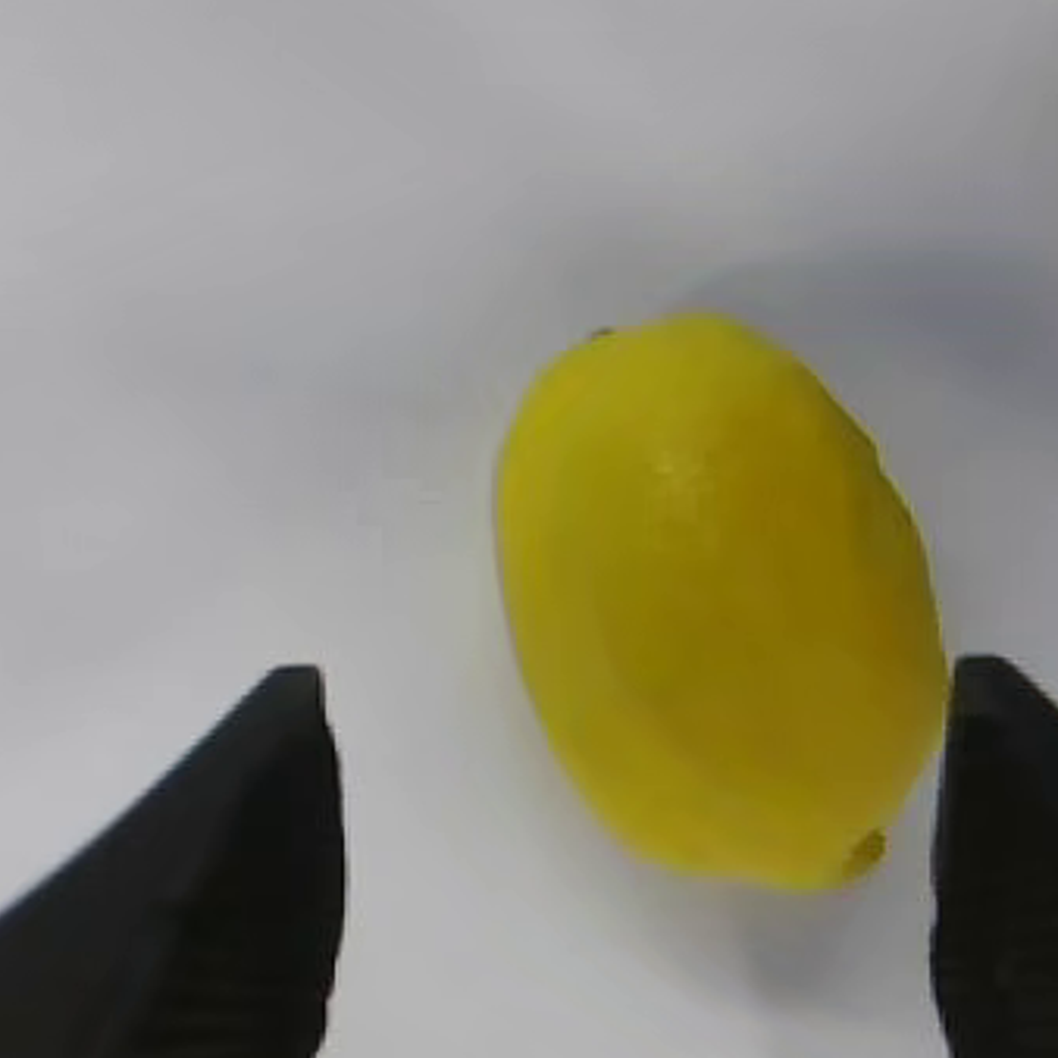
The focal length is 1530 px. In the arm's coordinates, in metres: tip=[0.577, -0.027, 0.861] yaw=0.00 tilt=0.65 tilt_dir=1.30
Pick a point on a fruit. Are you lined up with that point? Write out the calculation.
Fruit: pixel (721, 599)
Spot straight below the gripper: (484, 760)
Error right in the image ~ 0.019 m
Error up in the image ~ 0.017 m
Image right, in the arm's axes = (cos(yaw), sin(yaw)) = (cos(0.00), sin(0.00)) = (1.000, 0.000)
Image up, in the arm's axes = (-sin(yaw), cos(yaw)) = (0.000, 1.000)
Move = error right * image right + error up * image up = 0.019 * (1.000, 0.000) + 0.017 * (0.000, 1.000) = (0.019, 0.017) m
Goal = tip + move = (0.577, -0.027) + (0.019, 0.017) = (0.596, -0.010) m
Distance to move = sqrt(0.019**2 + 0.017**2) = 0.025 m
Lined up (within 0.02 m)? 0.025 >= 0.02, so no
